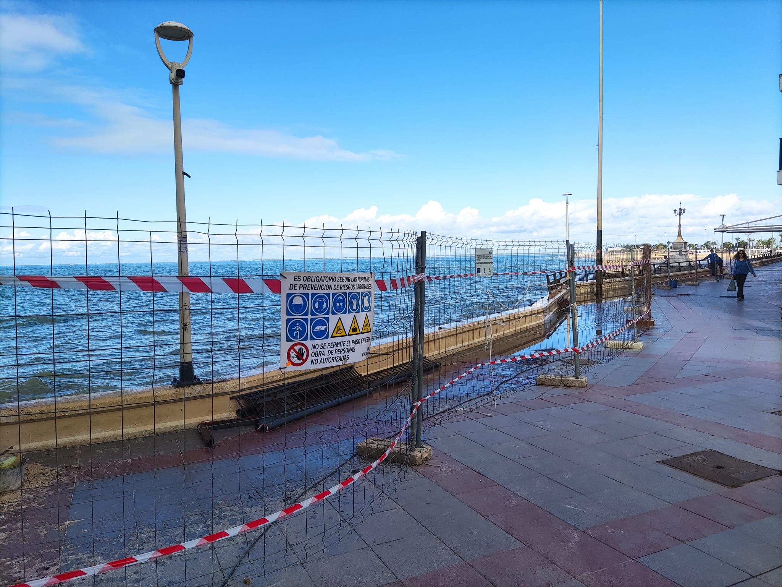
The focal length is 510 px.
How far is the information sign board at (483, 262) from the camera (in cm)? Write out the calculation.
Edge pixels: (483, 248), (484, 276)
Real span ~ 37.0 cm
Span in the image = sqrt((484 - 483)**2 + (276 - 248)**2) = 28 px
Distance from the camera = focal length * real span / span in the image = 510 * 37.0 / 28 = 673.9 cm
